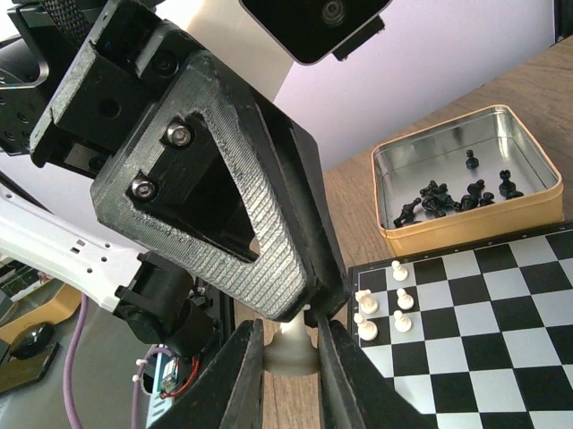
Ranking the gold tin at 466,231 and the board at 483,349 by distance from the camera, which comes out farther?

The gold tin.

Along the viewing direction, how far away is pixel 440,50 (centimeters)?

About 62.2 cm.

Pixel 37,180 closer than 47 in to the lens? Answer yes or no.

Yes.

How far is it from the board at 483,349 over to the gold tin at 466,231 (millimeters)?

About 125 mm.

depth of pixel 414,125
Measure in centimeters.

About 61.7 cm.

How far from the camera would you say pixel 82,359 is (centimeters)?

About 60.4 cm.

